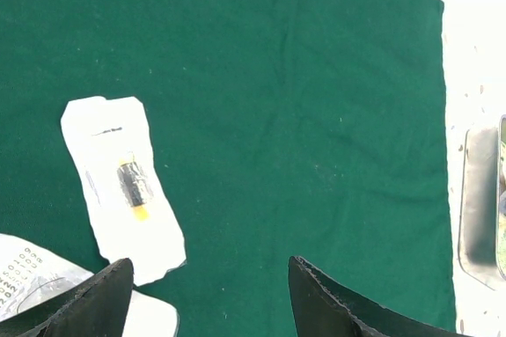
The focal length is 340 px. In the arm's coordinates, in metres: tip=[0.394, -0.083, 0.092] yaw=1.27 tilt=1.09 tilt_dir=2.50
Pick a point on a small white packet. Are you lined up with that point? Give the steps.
Small white packet: at (133, 221)
Where the gripper would land if lowered straight down: (150, 261)
Gap right in the image ≈ -0.012 m
Gap up in the image ≈ 0.025 m
Image right, in the arm's axes = (cos(yaw), sin(yaw)) = (cos(1.27), sin(1.27)) = (0.296, 0.955)
Image up, in the arm's axes = (-sin(yaw), cos(yaw)) = (-0.955, 0.296)
Move = gap right × image right + gap up × image up = -0.012 × (0.296, 0.955) + 0.025 × (-0.955, 0.296) = (-0.027, -0.004) m
New position = tip + move = (0.394, -0.083) + (-0.027, -0.004) = (0.367, -0.087) m
Length of the move = √((-0.027)² + (-0.004)²) = 0.027 m
Lined up (within 0.02 m)? 0.027 ≥ 0.02, so no
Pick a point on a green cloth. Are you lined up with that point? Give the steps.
Green cloth: at (296, 106)
Where the gripper would land if lowered straight down: (150, 261)
Gap right in the image ≈ 0.129 m
Gap up in the image ≈ 0.134 m
Image right, in the arm's axes = (cos(yaw), sin(yaw)) = (cos(1.27), sin(1.27)) = (0.296, 0.955)
Image up, in the arm's axes = (-sin(yaw), cos(yaw)) = (-0.955, 0.296)
Move = gap right × image right + gap up × image up = 0.129 × (0.296, 0.955) + 0.134 × (-0.955, 0.296) = (-0.090, 0.163) m
New position = tip + move = (0.394, -0.083) + (-0.090, 0.163) = (0.304, 0.080) m
Length of the move = √((-0.090)² + 0.163²) = 0.186 m
Lined up (within 0.02 m)? 0.186 ≥ 0.02, so no
